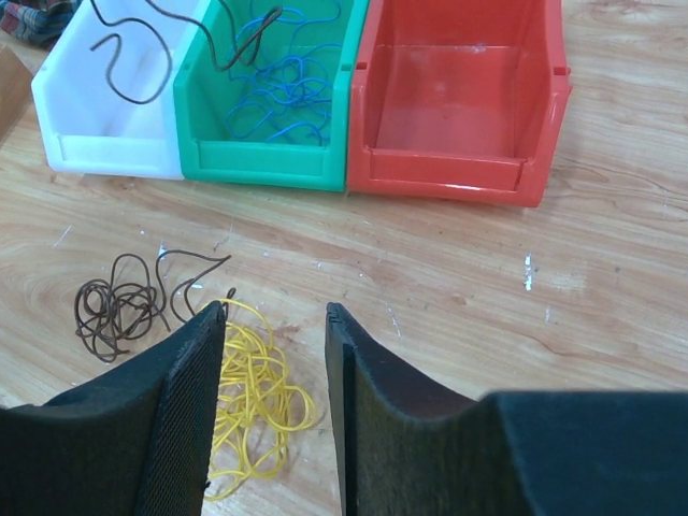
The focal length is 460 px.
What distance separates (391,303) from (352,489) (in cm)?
21.7

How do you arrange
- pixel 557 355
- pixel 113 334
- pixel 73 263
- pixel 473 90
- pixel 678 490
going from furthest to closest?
pixel 473 90, pixel 73 263, pixel 113 334, pixel 557 355, pixel 678 490

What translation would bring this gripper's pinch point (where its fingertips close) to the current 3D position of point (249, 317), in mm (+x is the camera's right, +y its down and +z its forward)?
(-41, 21, 158)

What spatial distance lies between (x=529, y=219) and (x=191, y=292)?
0.770 feet

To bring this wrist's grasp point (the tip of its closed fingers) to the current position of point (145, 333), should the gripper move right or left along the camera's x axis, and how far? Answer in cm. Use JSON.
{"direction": "left", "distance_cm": 11.5}

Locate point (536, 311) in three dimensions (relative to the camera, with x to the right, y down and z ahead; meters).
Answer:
(0.115, 0.032, 0.292)

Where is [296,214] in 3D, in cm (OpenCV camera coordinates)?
(-3.6, -3.2, 33.9)

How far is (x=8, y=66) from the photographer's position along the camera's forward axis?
15.97 inches

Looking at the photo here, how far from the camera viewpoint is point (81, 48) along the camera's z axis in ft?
1.159

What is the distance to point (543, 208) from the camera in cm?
32.3

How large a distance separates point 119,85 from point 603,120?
1.315 ft

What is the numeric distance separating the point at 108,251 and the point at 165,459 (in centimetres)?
30.7

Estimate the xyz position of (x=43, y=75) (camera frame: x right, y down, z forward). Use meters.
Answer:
(-0.226, -0.138, 0.323)

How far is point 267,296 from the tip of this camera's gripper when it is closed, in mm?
167

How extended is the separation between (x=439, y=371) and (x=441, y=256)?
76 mm

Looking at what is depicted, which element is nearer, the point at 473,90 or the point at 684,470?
the point at 684,470

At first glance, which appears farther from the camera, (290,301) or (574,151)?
(574,151)

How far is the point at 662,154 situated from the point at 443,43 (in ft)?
0.596

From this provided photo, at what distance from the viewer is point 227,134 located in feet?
1.209

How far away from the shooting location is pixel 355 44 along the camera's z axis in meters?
0.300

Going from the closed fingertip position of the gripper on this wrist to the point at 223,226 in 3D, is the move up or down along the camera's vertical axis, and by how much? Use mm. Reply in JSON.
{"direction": "up", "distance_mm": 42}

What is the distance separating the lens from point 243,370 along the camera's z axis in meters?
0.281

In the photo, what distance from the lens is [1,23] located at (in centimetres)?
46.0

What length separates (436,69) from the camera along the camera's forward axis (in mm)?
387

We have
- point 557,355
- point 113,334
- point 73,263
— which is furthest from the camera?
point 73,263

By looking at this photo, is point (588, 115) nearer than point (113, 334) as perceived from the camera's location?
No

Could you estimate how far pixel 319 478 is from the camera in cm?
25.8
